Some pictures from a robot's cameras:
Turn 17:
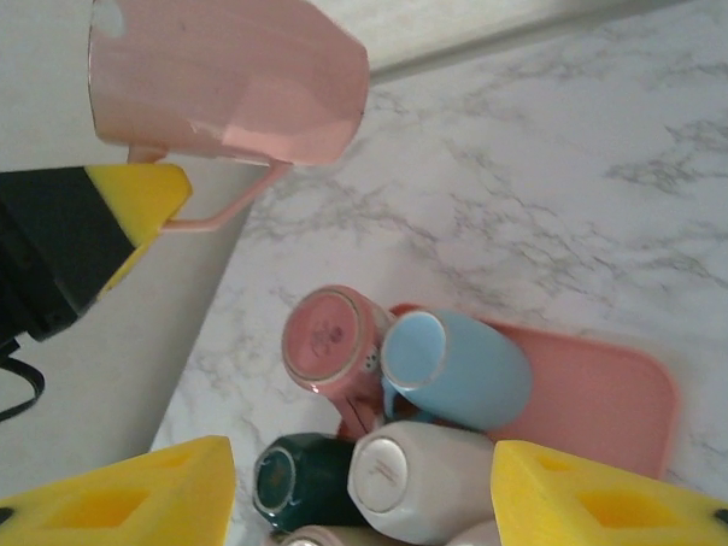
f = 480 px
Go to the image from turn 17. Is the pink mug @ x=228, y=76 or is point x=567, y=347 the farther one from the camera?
point x=567, y=347
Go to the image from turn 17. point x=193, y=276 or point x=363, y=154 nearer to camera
point x=363, y=154
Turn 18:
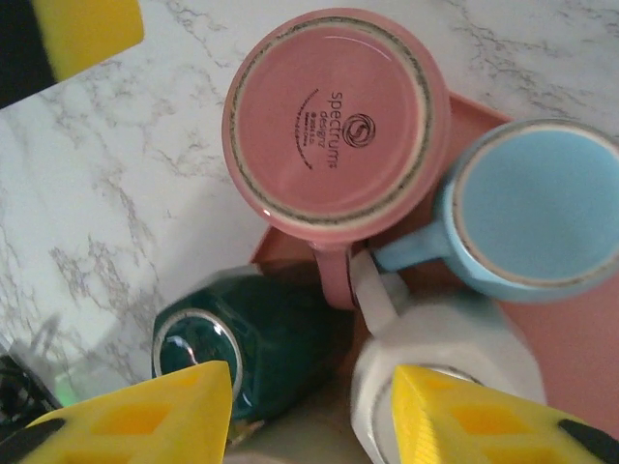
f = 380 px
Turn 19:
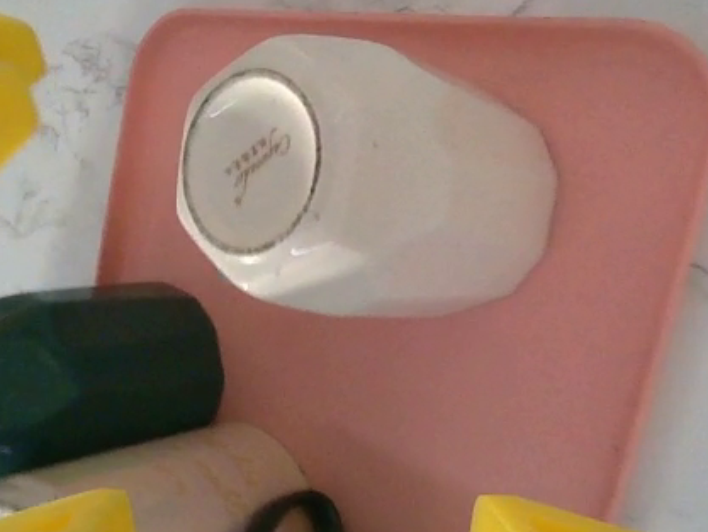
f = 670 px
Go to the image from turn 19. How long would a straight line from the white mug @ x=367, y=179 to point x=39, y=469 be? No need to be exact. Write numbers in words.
six inches
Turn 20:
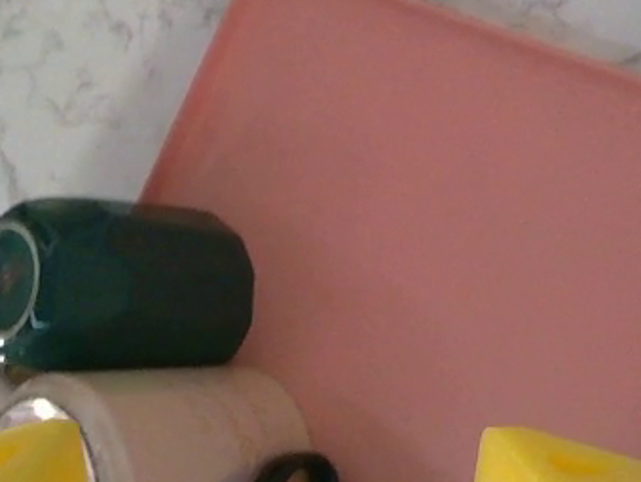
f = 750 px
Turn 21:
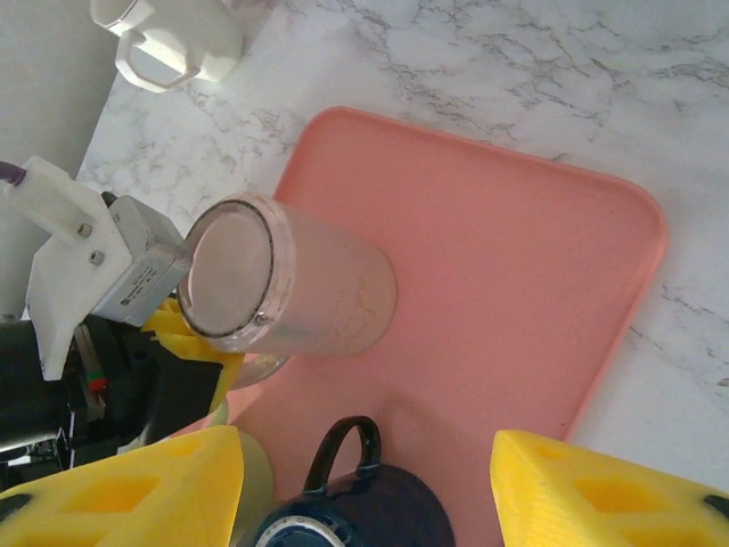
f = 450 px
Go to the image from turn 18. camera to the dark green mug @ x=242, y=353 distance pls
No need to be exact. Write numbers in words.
six inches
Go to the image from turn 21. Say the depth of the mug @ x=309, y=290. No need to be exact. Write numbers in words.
nine inches
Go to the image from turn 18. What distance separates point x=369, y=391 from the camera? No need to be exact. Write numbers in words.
five inches
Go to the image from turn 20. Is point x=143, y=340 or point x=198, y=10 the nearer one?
point x=143, y=340
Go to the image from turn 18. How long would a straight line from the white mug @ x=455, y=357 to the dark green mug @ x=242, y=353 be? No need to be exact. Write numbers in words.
three inches
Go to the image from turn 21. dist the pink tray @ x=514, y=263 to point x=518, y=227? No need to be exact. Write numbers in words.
one inch
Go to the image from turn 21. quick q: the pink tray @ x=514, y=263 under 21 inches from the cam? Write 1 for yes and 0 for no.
1
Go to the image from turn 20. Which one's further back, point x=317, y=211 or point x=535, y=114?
point x=317, y=211
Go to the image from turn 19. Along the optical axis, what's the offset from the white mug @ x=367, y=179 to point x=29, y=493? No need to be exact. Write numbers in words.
two inches
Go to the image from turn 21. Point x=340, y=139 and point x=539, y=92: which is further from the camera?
point x=340, y=139
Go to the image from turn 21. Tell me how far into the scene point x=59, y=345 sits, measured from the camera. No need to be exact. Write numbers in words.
seven inches
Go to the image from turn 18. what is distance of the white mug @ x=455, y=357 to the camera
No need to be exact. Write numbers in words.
five inches
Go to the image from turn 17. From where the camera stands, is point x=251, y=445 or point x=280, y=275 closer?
point x=251, y=445
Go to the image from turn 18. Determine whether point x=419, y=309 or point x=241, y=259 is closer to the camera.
point x=419, y=309
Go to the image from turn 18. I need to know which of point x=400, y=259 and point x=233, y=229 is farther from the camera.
point x=233, y=229
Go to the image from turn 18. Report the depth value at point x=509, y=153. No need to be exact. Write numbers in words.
five inches
